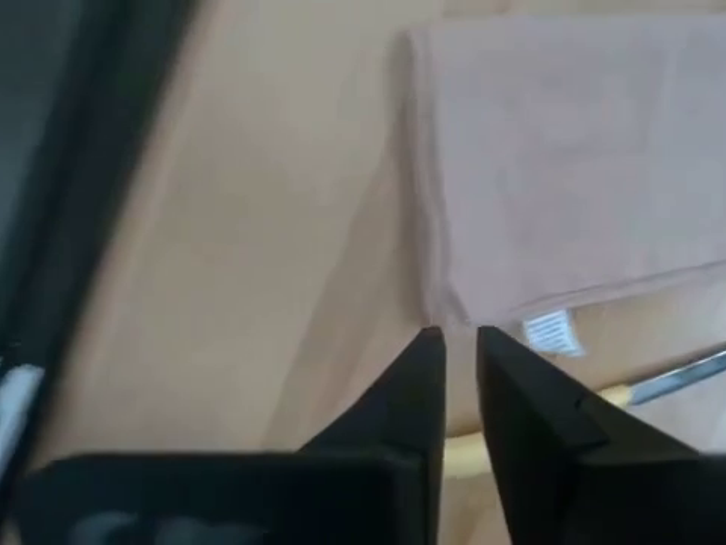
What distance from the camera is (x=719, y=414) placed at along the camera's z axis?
0.260 metres

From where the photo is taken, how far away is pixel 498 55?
0.173 metres

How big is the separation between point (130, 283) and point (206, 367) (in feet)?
0.123

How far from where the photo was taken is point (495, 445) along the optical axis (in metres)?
0.086

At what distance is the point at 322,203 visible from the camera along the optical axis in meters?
0.171

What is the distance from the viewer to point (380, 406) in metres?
0.068

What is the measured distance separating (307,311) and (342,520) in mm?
147

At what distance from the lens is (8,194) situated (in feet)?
0.501

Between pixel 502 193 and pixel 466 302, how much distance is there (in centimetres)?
4.6

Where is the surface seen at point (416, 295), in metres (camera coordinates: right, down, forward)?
(0.021, 0.009, 0.189)

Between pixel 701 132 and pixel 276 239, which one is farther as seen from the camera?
pixel 701 132

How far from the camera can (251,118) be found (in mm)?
159

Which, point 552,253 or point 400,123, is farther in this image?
point 552,253

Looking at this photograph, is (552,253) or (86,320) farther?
(552,253)

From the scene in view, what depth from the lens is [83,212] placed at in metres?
0.149

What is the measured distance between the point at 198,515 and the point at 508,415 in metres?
0.055

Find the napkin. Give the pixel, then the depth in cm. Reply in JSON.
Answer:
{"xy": [620, 167], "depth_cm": 19.9}

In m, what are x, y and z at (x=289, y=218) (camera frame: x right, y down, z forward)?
(-0.024, -0.018, 0.170)
